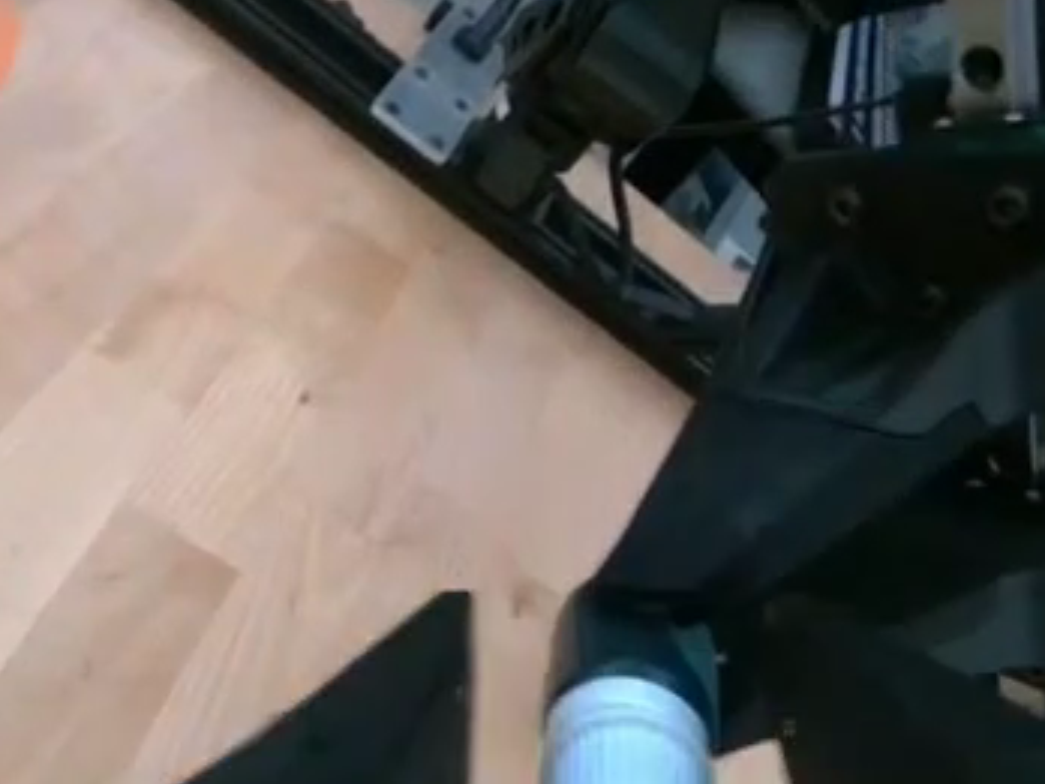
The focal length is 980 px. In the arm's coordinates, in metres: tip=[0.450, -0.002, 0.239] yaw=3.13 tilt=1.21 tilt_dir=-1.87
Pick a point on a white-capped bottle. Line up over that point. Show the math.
White-capped bottle: pixel (626, 779)
Spot straight below the gripper: (617, 625)
Gap right in the picture ≈ -0.006 m
Gap up in the picture ≈ -0.022 m
Picture right, in the arm's axes = (cos(yaw), sin(yaw)) = (cos(3.13), sin(3.13)) = (-1.000, 0.012)
Picture up, in the arm's axes = (-sin(yaw), cos(yaw)) = (-0.012, -1.000)
Move = gap right × picture right + gap up × picture up = -0.006 × (-1.000, 0.012) + (-0.022) × (-0.012, -1.000) = (0.006, 0.022) m
Goal = tip + move = (0.450, -0.002) + (0.006, 0.022) = (0.456, 0.020) m
Distance to move = √(0.006² + 0.022²) = 0.023 m
Lined up already (within 0.02 m)? 0.023 ≥ 0.02, so no
